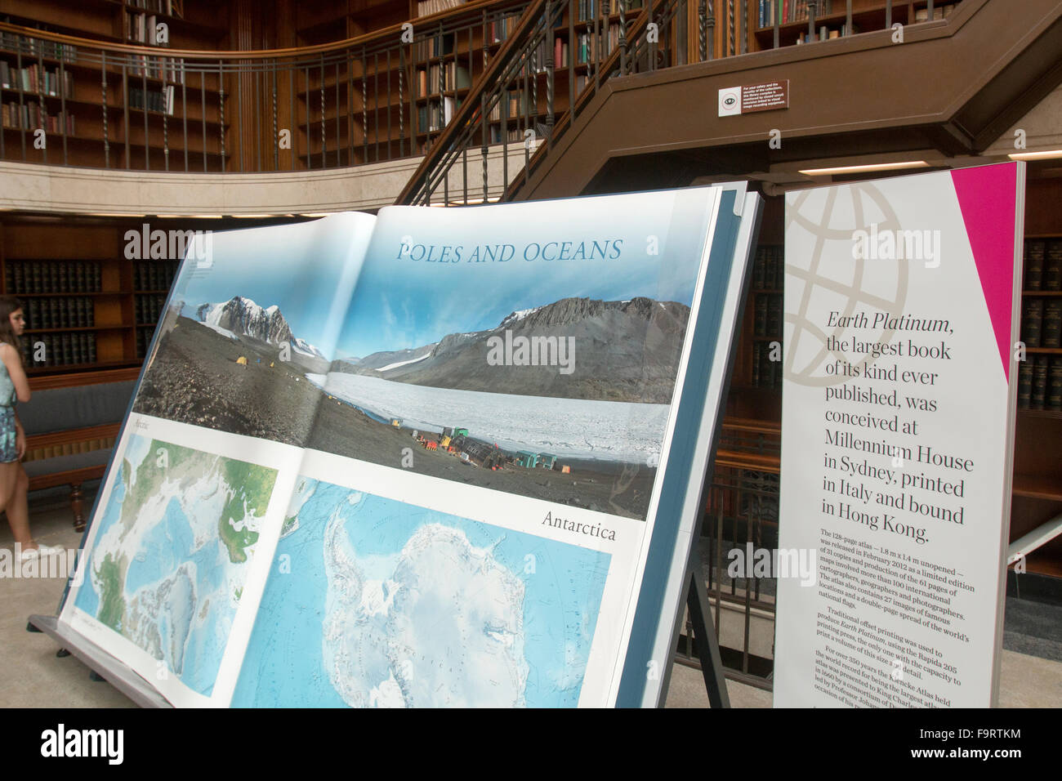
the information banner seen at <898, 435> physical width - 2.5 ft
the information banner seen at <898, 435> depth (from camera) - 10.4 ft
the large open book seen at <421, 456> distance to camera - 10.1 ft
